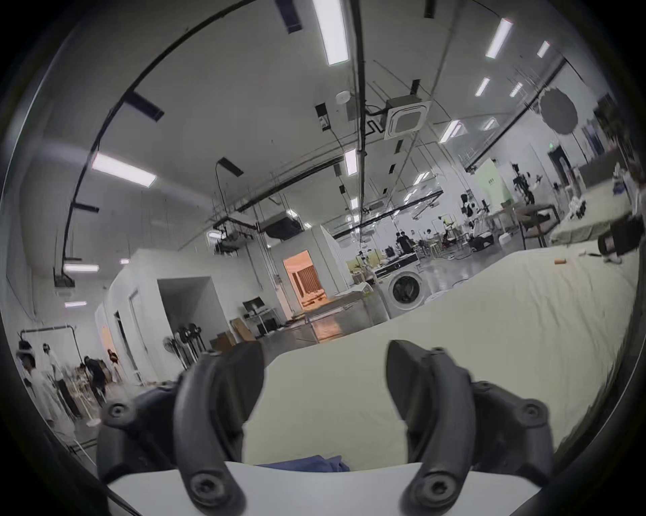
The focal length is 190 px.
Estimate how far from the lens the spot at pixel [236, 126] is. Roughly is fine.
384 centimetres.
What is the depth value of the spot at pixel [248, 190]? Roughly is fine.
683 centimetres.
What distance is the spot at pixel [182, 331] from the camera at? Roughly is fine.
283 centimetres.
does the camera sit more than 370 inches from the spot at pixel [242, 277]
No.
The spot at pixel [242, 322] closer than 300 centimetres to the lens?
No.
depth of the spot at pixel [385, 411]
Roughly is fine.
40 centimetres.
